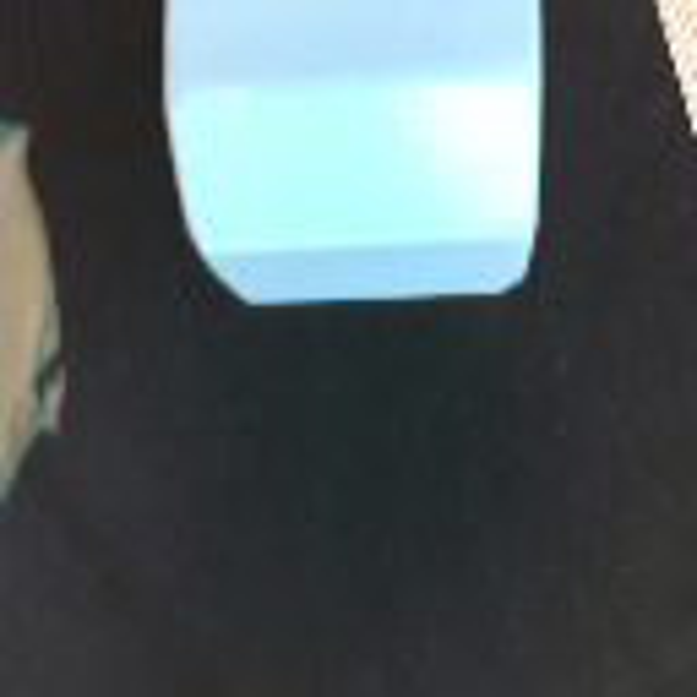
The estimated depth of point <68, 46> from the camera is 15.4 centimetres.
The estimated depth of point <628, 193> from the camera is 16.8 centimetres.
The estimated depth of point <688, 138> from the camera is 16.3 centimetres.
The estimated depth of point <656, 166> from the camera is 16.6 centimetres.
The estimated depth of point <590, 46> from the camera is 15.6 centimetres.
